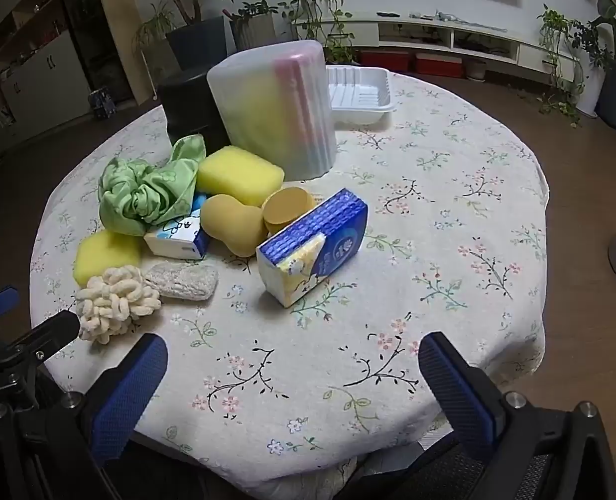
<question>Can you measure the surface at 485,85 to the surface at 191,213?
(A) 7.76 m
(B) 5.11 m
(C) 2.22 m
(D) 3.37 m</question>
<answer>(C) 2.22 m</answer>
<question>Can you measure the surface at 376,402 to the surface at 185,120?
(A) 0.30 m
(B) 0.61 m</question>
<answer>(A) 0.30 m</answer>
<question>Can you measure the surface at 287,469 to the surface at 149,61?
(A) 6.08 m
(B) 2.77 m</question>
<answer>(B) 2.77 m</answer>
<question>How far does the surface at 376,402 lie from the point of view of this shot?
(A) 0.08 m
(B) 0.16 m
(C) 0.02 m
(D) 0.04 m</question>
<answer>(B) 0.16 m</answer>
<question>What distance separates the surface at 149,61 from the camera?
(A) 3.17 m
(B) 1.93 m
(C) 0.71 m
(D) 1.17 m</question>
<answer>(B) 1.93 m</answer>
